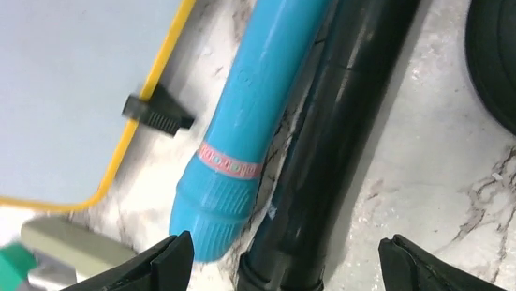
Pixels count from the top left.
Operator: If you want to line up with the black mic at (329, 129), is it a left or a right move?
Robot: It's right for the black mic at (329, 129).
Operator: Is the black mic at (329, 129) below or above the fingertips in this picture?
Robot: The black mic at (329, 129) appears above the fingertips in the picture.
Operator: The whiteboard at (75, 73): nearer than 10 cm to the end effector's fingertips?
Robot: Nope.
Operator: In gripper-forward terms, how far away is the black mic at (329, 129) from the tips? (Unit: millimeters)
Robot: Something like 53 mm.
